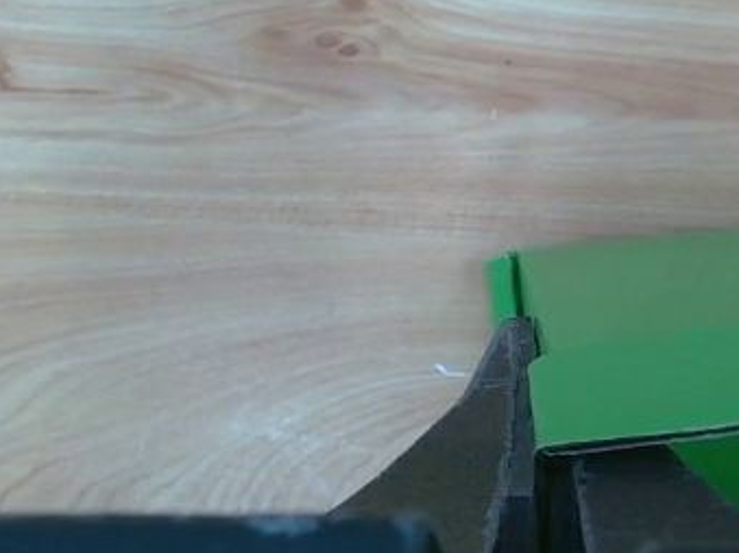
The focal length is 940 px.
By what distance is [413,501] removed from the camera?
0.268 feet

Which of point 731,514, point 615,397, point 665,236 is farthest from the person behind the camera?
point 665,236

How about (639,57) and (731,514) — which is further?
(639,57)

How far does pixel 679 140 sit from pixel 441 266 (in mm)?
60

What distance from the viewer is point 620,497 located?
0.266 ft

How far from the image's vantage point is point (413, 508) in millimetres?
80

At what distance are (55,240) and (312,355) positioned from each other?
6.0cm

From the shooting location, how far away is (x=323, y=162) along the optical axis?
21.0 cm

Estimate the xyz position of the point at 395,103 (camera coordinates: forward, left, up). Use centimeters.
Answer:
(20.9, -0.6, 3.8)

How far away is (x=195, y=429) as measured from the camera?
207mm

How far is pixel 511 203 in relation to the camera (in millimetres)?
204

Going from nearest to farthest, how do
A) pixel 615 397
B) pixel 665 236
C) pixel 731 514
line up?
pixel 731 514
pixel 615 397
pixel 665 236

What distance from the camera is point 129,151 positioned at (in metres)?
0.215

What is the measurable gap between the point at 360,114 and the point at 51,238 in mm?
70

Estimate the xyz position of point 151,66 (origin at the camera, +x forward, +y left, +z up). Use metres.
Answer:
(0.217, 0.046, 0.046)

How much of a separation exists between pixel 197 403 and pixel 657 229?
0.342ft

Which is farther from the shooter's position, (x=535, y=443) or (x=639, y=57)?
(x=639, y=57)

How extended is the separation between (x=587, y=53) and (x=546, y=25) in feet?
0.037

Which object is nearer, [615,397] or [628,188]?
[615,397]

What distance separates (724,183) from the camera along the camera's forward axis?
0.198 m

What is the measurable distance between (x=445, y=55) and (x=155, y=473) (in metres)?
0.108

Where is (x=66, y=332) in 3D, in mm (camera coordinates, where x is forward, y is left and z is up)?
(212, 62, -11)

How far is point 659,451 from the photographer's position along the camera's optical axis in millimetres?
92
